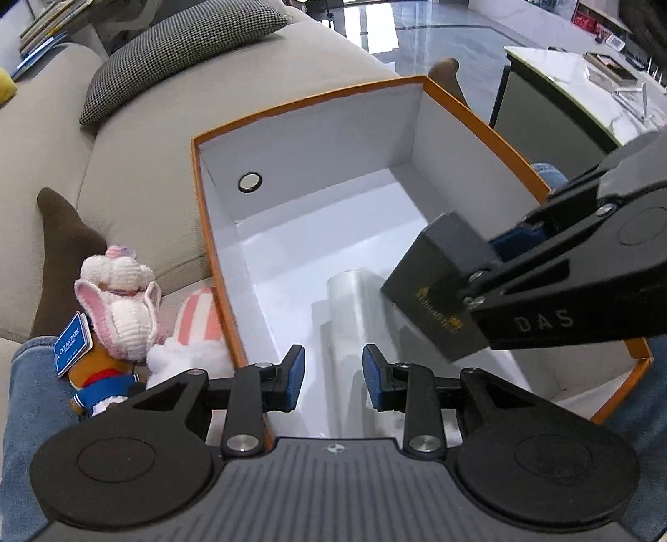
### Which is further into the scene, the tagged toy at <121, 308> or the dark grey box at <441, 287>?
tagged toy

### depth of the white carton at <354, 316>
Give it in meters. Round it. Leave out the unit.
0.18

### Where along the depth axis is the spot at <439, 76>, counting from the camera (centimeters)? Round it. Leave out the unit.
37

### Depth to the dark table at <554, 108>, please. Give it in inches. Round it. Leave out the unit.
19

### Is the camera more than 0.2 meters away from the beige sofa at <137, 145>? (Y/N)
Y

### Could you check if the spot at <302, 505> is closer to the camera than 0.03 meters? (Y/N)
N

